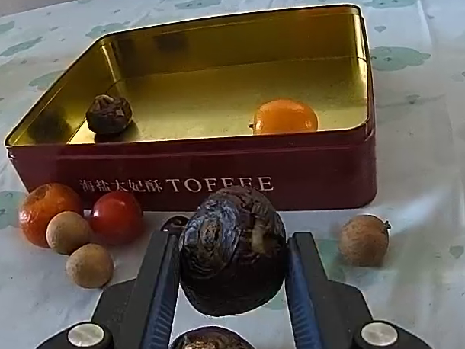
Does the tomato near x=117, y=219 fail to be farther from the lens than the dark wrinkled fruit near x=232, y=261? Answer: no
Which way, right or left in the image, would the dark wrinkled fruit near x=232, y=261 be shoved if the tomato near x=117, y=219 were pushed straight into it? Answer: right
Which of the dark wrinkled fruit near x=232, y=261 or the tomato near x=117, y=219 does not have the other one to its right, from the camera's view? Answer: the dark wrinkled fruit
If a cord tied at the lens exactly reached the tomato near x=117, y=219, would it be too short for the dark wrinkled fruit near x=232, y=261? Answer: no
